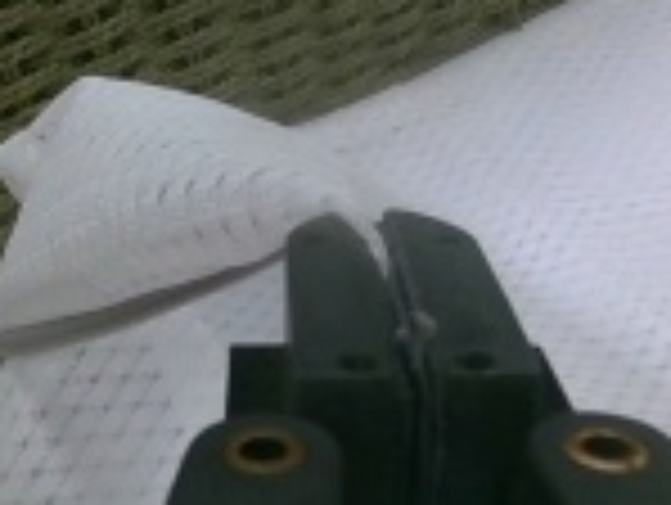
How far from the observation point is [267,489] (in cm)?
6.9

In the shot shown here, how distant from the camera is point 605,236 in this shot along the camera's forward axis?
0.955 ft

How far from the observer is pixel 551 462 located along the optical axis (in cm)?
7.3

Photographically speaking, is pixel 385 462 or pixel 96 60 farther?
pixel 96 60

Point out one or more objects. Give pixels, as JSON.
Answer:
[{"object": "bag", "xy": [146, 205]}]

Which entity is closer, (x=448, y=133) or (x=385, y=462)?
(x=385, y=462)

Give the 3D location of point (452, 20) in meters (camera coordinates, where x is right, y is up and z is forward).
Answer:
(0.042, 0.083, 0.352)

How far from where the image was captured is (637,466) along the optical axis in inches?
2.85

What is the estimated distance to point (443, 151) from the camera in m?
0.325

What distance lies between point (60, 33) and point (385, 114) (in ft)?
0.381

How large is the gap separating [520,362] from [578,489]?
1.5 cm

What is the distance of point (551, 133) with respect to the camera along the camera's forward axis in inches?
12.84

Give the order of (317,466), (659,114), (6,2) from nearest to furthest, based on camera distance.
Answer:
(317,466)
(6,2)
(659,114)

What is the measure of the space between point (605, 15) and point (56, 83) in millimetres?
203

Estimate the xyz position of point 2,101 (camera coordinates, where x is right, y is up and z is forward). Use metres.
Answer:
(-0.098, 0.044, 0.281)

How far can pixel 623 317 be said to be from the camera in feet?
0.888

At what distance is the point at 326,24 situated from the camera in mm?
327

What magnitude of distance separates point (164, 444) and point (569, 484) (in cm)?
16.8
